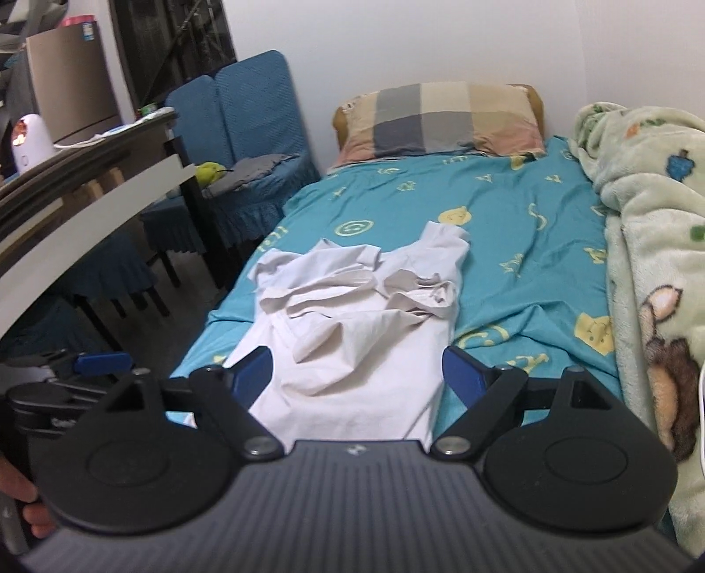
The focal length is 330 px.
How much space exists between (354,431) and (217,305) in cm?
116.9

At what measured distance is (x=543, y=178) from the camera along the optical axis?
2.325 feet

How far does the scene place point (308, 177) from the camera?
1360 millimetres

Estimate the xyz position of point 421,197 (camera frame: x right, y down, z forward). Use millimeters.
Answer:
(145, -174, 722)

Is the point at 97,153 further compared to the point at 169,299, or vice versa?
the point at 169,299

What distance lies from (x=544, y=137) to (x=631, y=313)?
1.223m

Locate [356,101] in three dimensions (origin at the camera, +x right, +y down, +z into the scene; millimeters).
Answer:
(-7, -692, 1185)

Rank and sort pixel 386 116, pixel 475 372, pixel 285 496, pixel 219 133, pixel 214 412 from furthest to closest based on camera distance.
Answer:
pixel 219 133, pixel 386 116, pixel 475 372, pixel 214 412, pixel 285 496

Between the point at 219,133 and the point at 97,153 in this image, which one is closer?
the point at 97,153

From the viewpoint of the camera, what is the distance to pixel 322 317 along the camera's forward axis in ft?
1.205

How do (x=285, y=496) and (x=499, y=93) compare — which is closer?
(x=285, y=496)

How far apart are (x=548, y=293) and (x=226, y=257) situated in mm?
963

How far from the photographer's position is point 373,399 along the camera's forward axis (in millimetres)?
256

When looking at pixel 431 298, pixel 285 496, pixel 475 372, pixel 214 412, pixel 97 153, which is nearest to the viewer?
pixel 285 496

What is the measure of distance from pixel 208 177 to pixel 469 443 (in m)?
1.408

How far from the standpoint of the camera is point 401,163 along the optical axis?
3.135ft

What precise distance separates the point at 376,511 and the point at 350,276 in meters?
0.384

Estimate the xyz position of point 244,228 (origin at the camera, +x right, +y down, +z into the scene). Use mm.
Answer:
(-453, -182, 1239)

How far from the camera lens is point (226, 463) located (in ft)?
0.159

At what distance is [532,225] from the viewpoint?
545 mm

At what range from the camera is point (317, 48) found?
3.901 ft

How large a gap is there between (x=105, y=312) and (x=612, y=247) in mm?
2003

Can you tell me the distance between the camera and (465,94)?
100.7 centimetres
